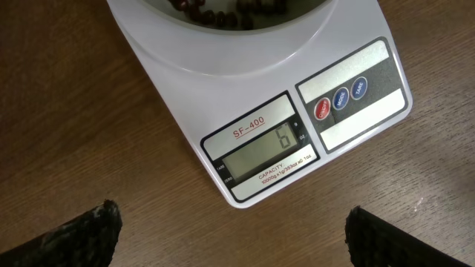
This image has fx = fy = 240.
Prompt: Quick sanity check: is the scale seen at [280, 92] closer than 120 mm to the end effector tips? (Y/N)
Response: Y

